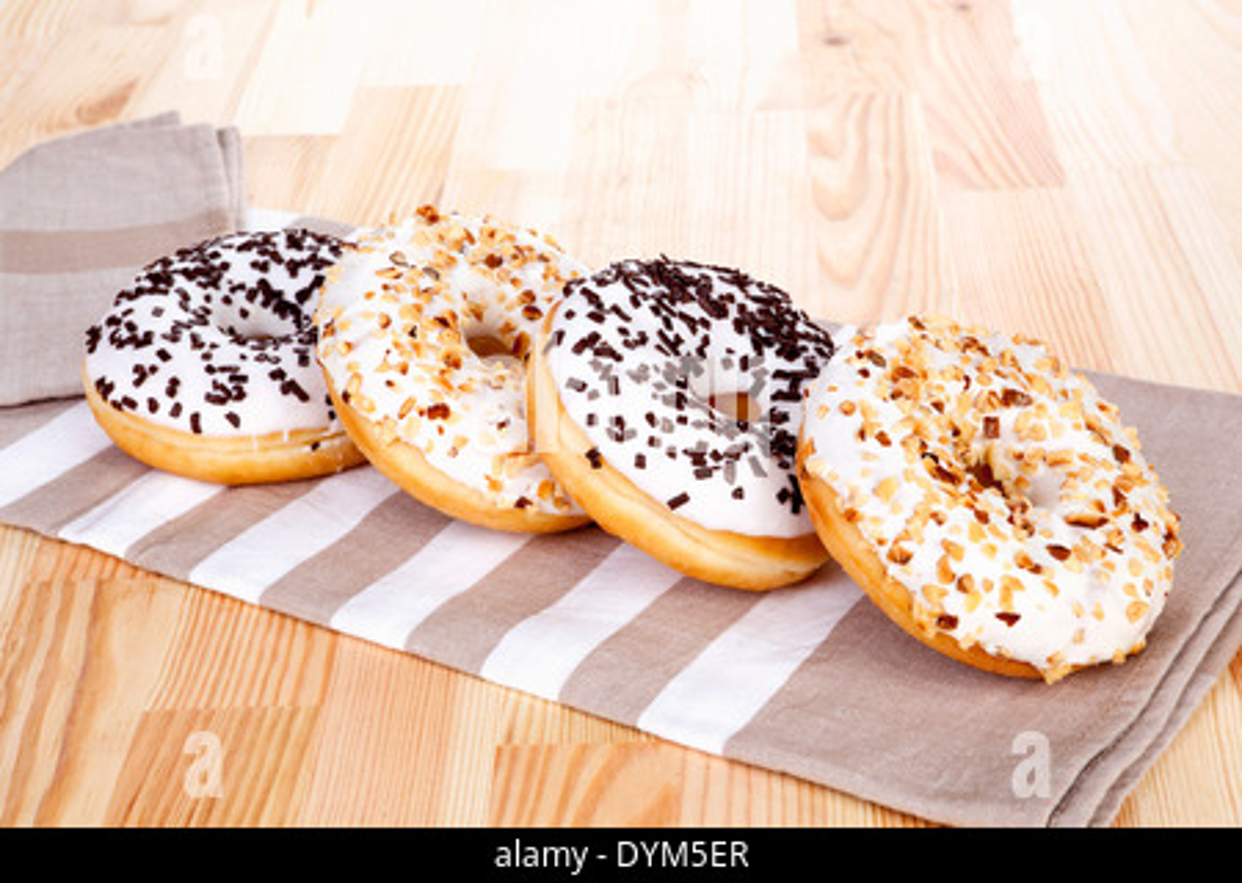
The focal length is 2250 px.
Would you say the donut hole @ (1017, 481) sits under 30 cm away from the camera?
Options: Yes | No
No
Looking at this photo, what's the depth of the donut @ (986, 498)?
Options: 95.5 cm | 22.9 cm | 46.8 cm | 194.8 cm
46.8 cm
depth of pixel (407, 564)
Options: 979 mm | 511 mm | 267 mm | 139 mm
511 mm
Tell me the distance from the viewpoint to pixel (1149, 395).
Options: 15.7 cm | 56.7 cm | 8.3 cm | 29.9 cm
56.7 cm
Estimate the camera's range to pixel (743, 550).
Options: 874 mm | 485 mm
485 mm
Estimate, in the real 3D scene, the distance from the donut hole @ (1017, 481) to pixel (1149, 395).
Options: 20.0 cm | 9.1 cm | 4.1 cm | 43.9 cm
9.1 cm
